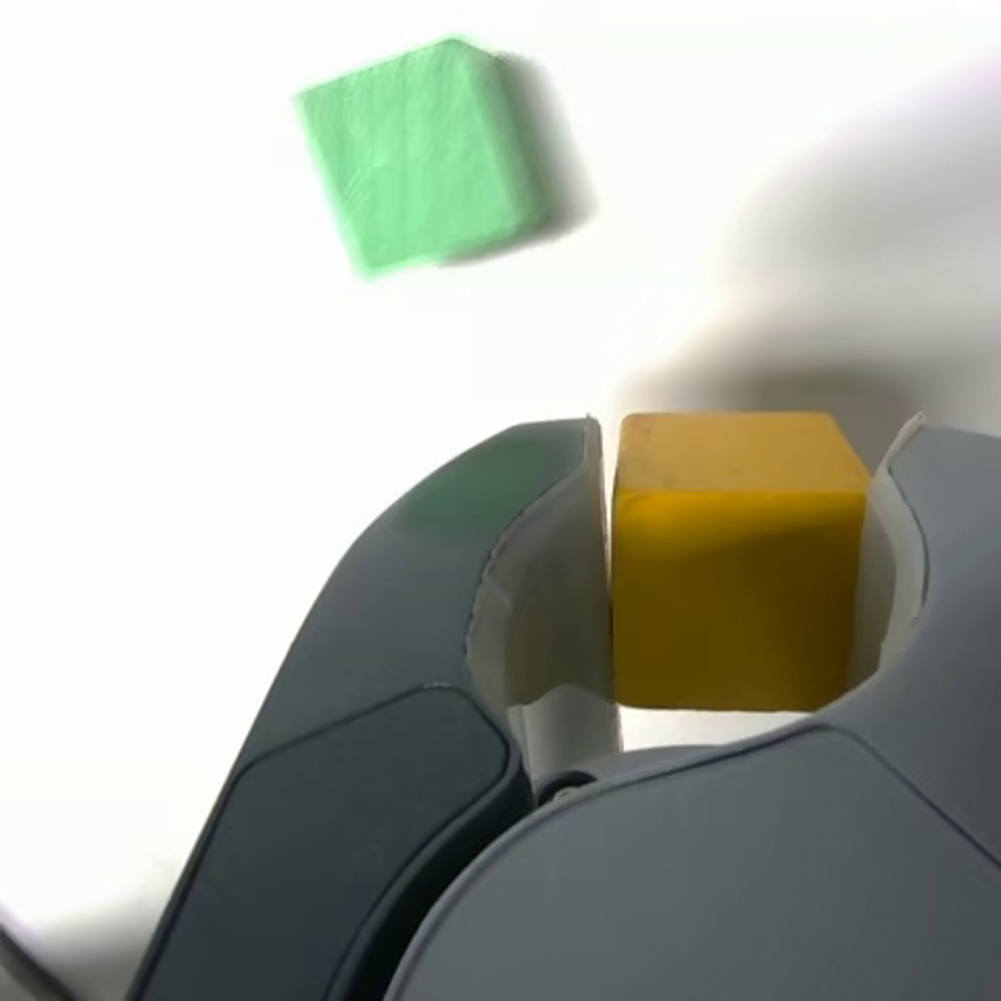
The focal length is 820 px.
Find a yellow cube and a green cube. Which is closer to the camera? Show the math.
Yellow cube: pixel (737, 505), depth ≈ 10.9 cm
Green cube: pixel (418, 136), depth ≈ 16.3 cm
Depths: 10.9 < 16.3
Closer: yellow cube
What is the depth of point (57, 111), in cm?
20.5
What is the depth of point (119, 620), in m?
0.271
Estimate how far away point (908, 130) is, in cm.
19.0
